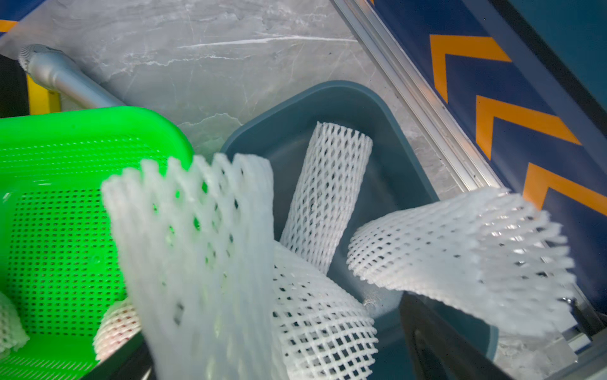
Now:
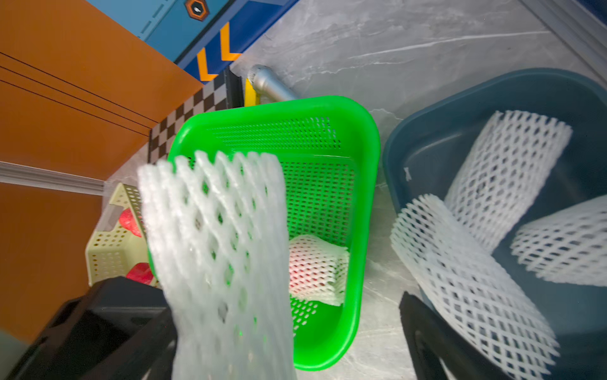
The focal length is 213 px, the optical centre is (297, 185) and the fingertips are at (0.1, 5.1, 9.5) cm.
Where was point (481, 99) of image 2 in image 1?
[304, 108]
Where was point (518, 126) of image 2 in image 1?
[332, 140]
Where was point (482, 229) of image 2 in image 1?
[318, 244]
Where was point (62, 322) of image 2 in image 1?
out of view
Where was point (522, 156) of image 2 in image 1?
[338, 169]
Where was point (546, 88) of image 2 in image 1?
[349, 100]
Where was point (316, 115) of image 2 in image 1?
[114, 133]
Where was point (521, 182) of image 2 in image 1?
[341, 195]
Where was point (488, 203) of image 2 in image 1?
[319, 219]
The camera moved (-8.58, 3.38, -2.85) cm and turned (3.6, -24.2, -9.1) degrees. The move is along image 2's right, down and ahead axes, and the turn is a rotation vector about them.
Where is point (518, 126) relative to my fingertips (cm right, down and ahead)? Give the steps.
Same point in image 1: (332, 140)
Lens distortion: small
Without the rotation = (332, 140) rotated by (-3.6, 24.2, 9.1) degrees = (444, 162)
Shift in x = 444 - 518 = -74 px
Pixels from centre = 444 - 297 = 147 px
Depth = (focal length × move right - pixels from centre × move ahead) / shift = (213 × (-8.58) - 147 × (-2.85)) / (-74) = (-1827.54 - (-418.95)) / (-74) = -1408.59 / (-74) = 19.0 cm
Right of the camera ≈ 19.8 cm
Down from the camera ≈ -4.9 cm
Offset = (right, down, depth) - fingertips = (19.8, -4.9, 19.0) - (0.1, 5.1, 9.5) = (19.7, -10.0, 9.5) cm
Would the fingertips close on that exact spot? no
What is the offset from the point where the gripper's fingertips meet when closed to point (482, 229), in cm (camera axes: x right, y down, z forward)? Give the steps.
Same point in image 1: (318, 244)
Lens distortion: small
Without the rotation = (318, 244) rotated by (-3.6, 24.2, 9.1) degrees = (407, 279)
Shift in x = 407 - 482 = -75 px
Pixels from centre = 407 - 297 = 110 px
Depth = (focal length × move right - pixels from centre × move ahead) / shift = (213 × (-8.58) - 110 × (-2.85)) / (-75) = (-1827.54 - (-313.5)) / (-75) = -1514.04 / (-75) = 20.2 cm
Right of the camera ≈ 17.7 cm
Down from the camera ≈ 3.9 cm
Offset = (right, down, depth) - fingertips = (17.7, 3.9, 20.2) - (0.1, 5.1, 9.5) = (17.6, -1.2, 10.7) cm
Would the fingertips close on that exact spot? no
